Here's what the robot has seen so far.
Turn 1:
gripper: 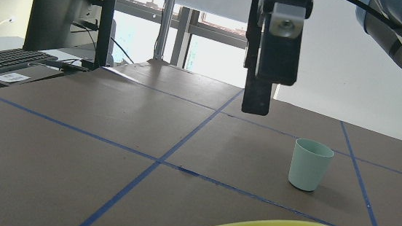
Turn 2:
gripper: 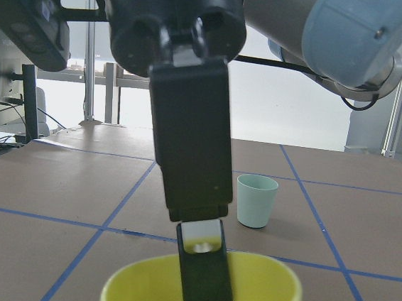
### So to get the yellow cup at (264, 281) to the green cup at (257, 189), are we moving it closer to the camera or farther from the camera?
farther

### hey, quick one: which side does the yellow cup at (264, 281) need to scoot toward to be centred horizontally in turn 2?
left

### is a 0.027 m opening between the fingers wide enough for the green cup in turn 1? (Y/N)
N

